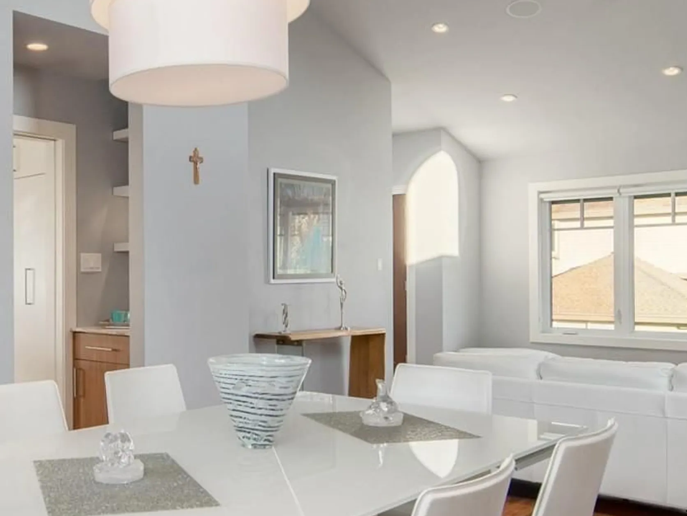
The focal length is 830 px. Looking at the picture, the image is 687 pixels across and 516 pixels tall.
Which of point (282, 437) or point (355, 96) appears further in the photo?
point (355, 96)

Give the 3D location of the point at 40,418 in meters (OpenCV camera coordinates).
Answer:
(-0.90, 0.47, 2.42)

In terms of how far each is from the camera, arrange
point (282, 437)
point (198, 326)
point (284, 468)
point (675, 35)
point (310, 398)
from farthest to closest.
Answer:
point (675, 35) > point (198, 326) > point (310, 398) > point (282, 437) > point (284, 468)

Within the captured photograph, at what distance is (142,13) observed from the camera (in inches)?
75.0

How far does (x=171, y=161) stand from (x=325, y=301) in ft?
7.72

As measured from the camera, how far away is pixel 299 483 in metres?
1.71

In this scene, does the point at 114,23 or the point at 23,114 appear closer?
the point at 114,23

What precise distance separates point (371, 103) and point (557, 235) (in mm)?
2654

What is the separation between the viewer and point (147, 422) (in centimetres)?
245

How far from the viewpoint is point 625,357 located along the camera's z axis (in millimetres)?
7641

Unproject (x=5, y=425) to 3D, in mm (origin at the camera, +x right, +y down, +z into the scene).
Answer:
(-967, 480, 2329)

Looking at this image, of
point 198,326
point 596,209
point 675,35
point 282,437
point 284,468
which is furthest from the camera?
point 596,209

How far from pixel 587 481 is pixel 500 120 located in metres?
6.20

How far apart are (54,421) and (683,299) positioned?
21.2ft

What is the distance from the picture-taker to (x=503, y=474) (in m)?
1.31

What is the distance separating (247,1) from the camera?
1.91m

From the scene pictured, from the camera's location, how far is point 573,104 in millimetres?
6977

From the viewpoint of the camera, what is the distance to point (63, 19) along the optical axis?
147 inches

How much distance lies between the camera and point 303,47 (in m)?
6.07

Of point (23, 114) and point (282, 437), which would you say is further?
point (23, 114)

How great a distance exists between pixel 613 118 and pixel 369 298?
2593 mm

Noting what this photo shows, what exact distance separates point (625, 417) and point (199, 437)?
7.74ft

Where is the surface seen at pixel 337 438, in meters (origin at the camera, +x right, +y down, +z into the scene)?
(-0.02, 0.48, 2.19)
